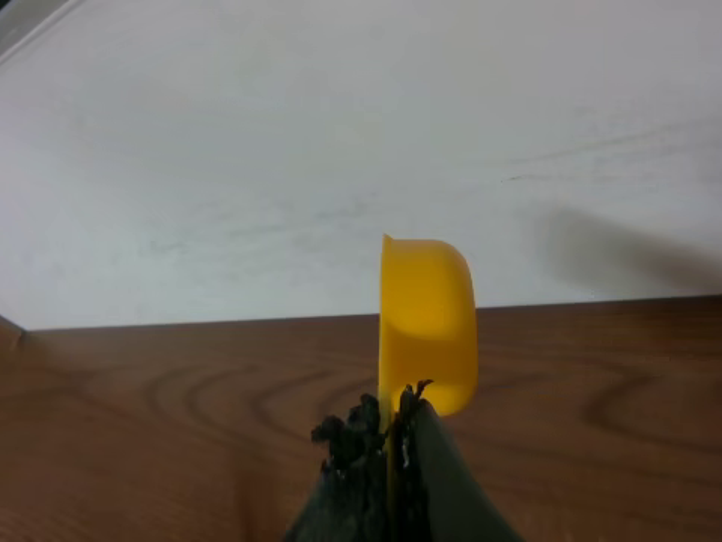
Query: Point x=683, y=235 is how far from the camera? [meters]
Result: approx. 0.314 m
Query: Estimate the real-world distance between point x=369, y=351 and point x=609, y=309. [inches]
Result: approx. 8.7 in
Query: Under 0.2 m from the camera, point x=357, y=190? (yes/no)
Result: no
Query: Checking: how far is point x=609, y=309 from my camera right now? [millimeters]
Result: approx. 383 mm
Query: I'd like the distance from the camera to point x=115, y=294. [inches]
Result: approx. 26.6 in
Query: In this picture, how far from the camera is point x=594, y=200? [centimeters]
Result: approx. 31.3 cm
